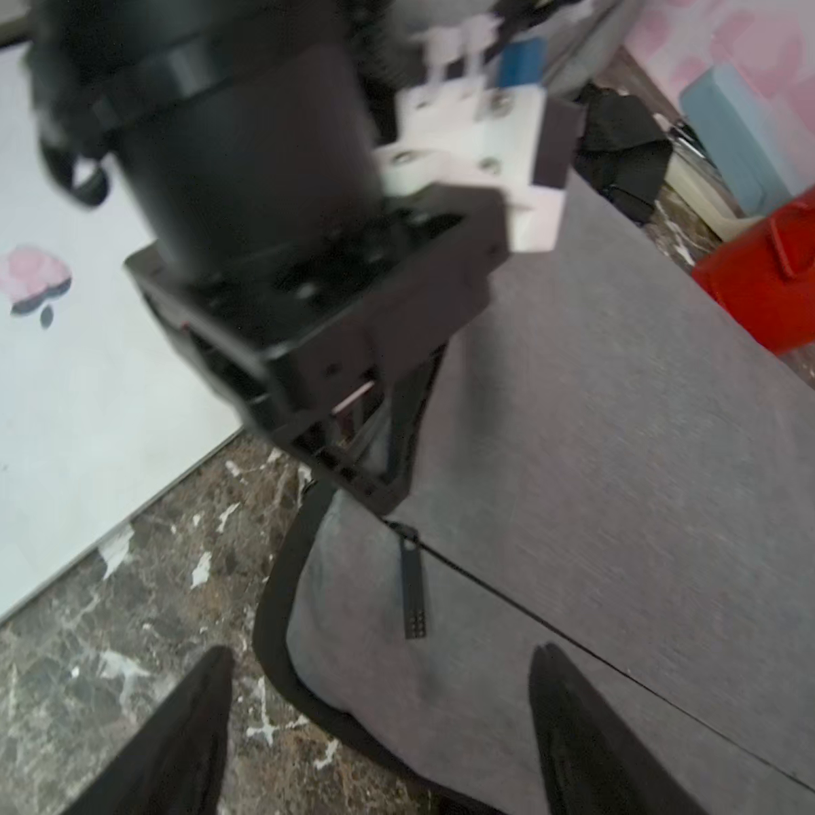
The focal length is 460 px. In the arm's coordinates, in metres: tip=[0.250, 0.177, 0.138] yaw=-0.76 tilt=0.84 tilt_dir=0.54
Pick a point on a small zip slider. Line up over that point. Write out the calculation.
Small zip slider: at (409, 541)
Going straight down, the gripper lands at: (320, 631)
Gap right in the picture ≈ 0.035 m
Gap up in the picture ≈ 0.030 m
Picture right, in the arm's axes = (cos(yaw), sin(yaw)) = (cos(-0.76), sin(-0.76)) = (0.725, -0.689)
Picture up, in the arm's axes = (-sin(yaw), cos(yaw)) = (0.689, 0.725)
Move = gap right · picture right + gap up · picture up = 0.035 · (0.725, -0.689) + 0.030 · (0.689, 0.725) = (0.046, -0.002) m
Goal = tip + move = (0.250, 0.177) + (0.046, -0.002) = (0.296, 0.175) m
Length of the move = √(0.046² + (-0.002)²) = 0.046 m
Lined up already (within 0.02 m)? 0.046 ≥ 0.02, so no
